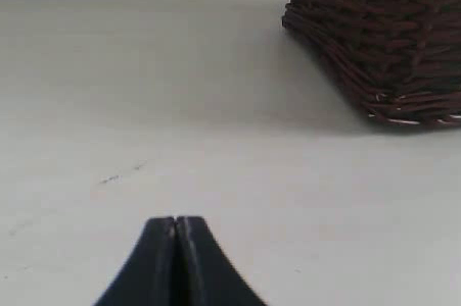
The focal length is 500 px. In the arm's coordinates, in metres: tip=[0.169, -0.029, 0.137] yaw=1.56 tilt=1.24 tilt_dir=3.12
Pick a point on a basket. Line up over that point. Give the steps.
Basket: at (402, 0)
Where the gripper would land: below the picture
Error right in the picture: about 0.179 m
Error up in the picture: about 0.288 m
Picture right, in the arm's axes = (cos(yaw), sin(yaw)) = (cos(1.56), sin(1.56)) = (0.011, 1.000)
Picture up, in the arm's axes = (-sin(yaw), cos(yaw)) = (-1.000, 0.011)
Move = error right * picture right + error up * picture up = 0.179 * (0.011, 1.000) + 0.288 * (-1.000, 0.011) = (-0.286, 0.182) m
Target = tip + move = (0.169, -0.029) + (-0.286, 0.182) = (-0.117, 0.153) m
Length of the move = sqrt((-0.286)^2 + 0.182^2) = 0.339 m
Lined up already (within 0.02 m)? 0.339 >= 0.02, so no
